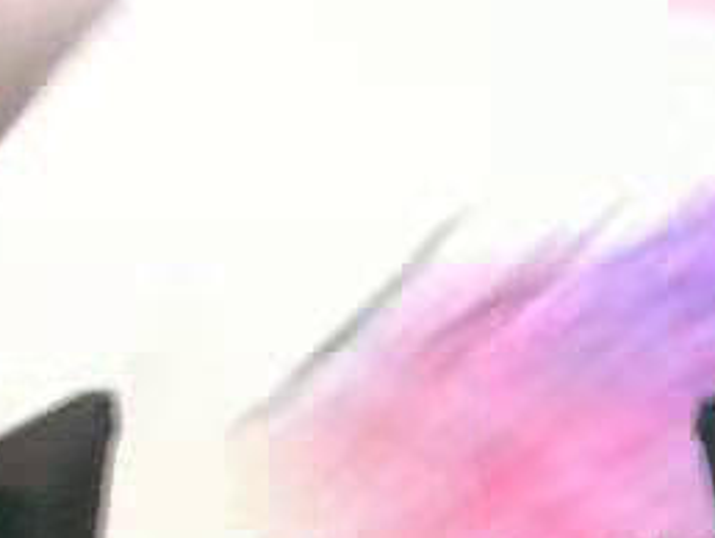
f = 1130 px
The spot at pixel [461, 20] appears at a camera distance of 10.5 inches.
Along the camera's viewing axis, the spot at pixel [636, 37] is 9.9 inches out.
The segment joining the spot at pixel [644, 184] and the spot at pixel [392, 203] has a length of 2.1 inches.
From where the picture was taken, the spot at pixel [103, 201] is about 10.4 inches away.
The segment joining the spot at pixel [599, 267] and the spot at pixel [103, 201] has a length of 4.5 inches.
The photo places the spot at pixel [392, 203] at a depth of 9.6 inches.
